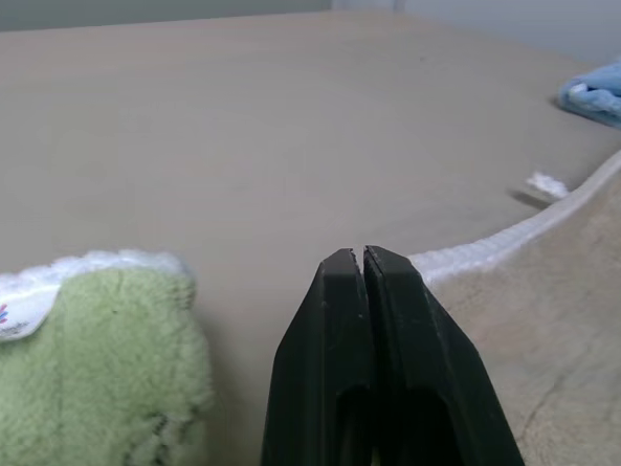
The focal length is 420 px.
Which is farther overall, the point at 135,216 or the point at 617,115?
the point at 617,115

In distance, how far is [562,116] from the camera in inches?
17.65

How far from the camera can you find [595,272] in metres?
0.22

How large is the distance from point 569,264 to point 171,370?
0.21m

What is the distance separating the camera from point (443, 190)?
0.949ft

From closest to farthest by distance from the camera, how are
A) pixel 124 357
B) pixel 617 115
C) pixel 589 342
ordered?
pixel 124 357 → pixel 589 342 → pixel 617 115

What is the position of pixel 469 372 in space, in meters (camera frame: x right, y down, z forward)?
(0.024, 0.021, 0.062)

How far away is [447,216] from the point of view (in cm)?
26.3

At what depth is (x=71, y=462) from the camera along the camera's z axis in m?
0.08

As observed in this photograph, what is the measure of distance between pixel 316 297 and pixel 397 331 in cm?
1.6

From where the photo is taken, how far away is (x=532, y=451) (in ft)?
0.46

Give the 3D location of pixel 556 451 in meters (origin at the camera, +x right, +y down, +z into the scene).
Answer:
(0.084, 0.075, 0.140)

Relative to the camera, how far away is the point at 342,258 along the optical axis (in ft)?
0.30

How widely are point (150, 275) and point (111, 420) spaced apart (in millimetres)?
36

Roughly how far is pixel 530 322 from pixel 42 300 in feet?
0.62

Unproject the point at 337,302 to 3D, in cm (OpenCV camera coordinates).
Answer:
(0.5, 1.2, 7.2)

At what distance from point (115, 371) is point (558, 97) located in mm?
572

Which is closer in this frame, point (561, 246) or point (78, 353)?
point (78, 353)

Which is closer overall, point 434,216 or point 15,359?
point 15,359

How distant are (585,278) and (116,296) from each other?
0.729 ft

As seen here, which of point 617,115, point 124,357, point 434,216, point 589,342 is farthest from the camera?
point 617,115

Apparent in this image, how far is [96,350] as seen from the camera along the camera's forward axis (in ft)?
0.32

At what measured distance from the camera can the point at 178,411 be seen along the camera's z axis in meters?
0.09
